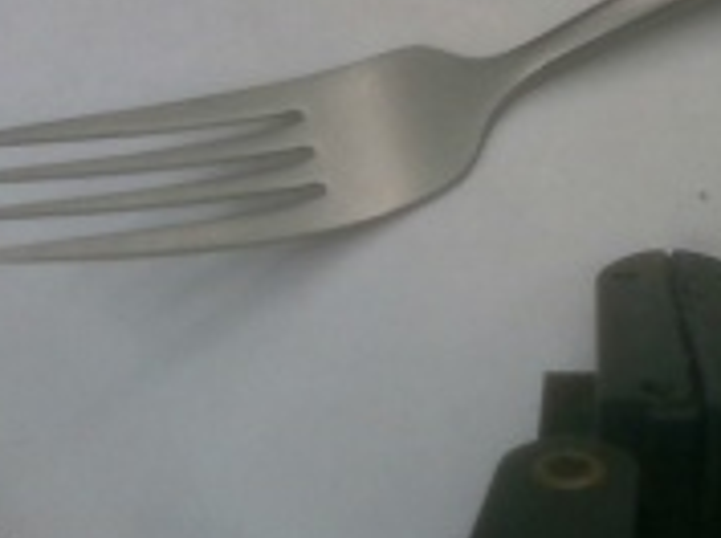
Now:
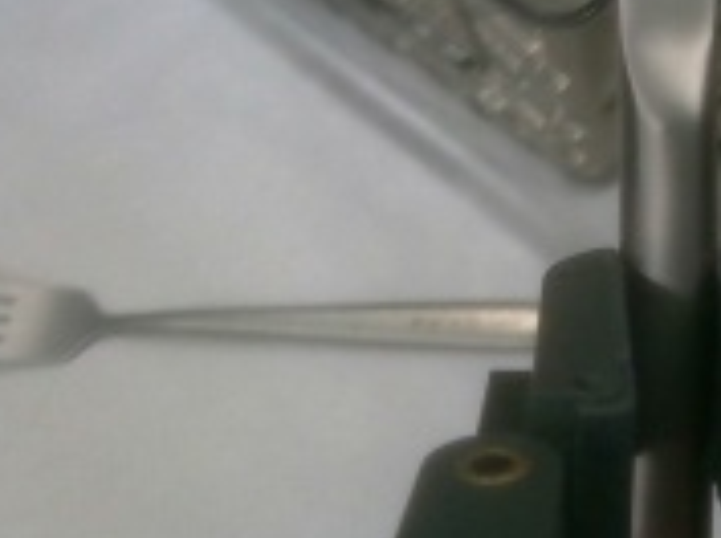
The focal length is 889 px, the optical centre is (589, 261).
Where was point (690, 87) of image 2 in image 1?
moved
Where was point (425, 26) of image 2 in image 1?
out of view
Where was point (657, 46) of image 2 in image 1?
moved
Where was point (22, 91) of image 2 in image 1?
out of view
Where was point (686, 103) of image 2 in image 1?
moved
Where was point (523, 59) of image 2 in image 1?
out of view
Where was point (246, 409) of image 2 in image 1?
out of view
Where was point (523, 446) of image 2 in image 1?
on the gripper
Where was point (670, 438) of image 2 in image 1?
moved
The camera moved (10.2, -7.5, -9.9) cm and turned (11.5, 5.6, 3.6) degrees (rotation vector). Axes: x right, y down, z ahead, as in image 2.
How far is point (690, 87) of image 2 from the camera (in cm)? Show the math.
Match in image 1: it moved, so can't triangulate
Estimated depth ≈ 8.5 cm
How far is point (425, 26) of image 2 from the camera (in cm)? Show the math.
Match in image 1: out of view, so can't triangulate
Estimated depth ≈ 23.4 cm
